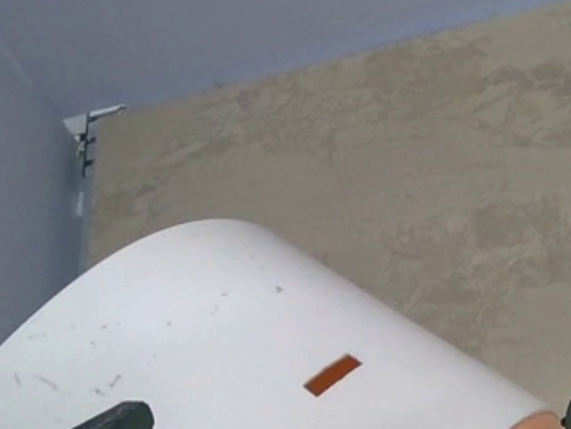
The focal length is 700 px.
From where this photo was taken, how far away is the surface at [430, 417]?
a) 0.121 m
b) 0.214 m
b)
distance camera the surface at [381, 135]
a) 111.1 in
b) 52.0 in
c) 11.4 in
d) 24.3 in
d)
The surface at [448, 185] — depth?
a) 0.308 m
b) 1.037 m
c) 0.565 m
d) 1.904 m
c)
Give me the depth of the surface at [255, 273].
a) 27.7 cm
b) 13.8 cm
a)
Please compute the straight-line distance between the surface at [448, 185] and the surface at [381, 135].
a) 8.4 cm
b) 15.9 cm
a)
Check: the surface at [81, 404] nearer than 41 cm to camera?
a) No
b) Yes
b)
